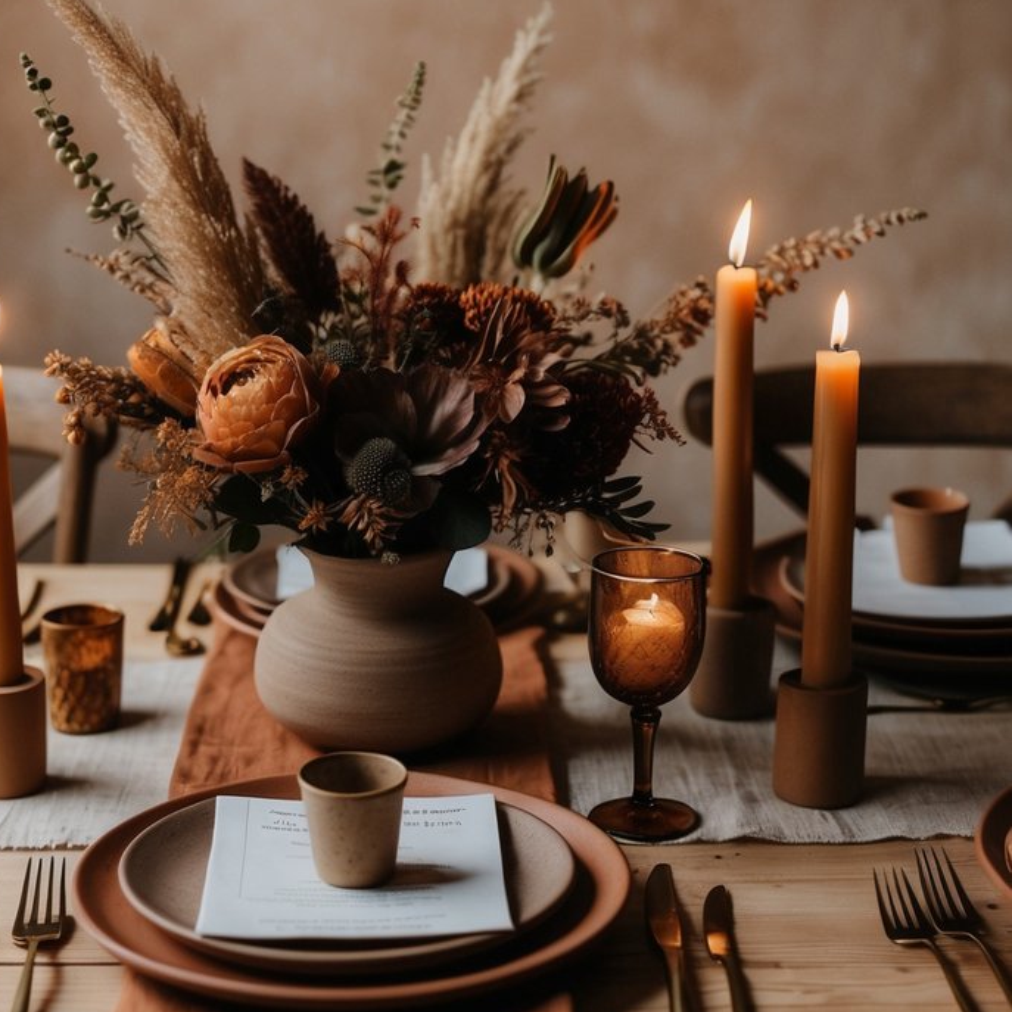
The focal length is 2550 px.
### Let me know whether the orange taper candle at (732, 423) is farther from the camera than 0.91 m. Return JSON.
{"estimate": true}

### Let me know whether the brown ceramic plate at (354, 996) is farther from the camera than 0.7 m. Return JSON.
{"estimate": true}

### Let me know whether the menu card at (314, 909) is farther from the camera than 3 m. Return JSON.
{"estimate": false}

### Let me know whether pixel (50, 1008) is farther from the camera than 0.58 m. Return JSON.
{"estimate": true}

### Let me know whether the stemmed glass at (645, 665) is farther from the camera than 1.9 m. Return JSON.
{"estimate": false}

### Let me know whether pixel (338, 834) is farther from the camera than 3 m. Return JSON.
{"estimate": false}

